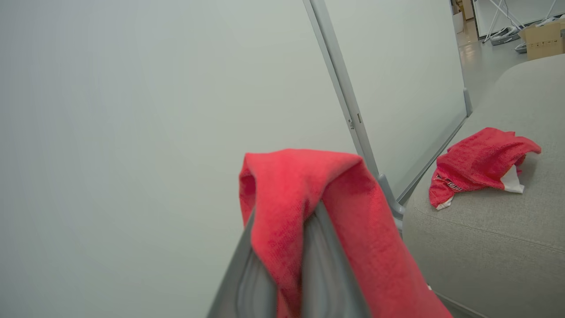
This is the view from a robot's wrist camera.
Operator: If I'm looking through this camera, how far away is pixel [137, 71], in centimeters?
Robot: 39.5
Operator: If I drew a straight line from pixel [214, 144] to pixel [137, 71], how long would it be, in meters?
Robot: 0.201
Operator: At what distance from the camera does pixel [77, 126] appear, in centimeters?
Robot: 35.0
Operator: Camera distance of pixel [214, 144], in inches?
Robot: 19.1
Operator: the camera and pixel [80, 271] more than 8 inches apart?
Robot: yes
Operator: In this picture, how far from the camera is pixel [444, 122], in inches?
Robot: 43.9
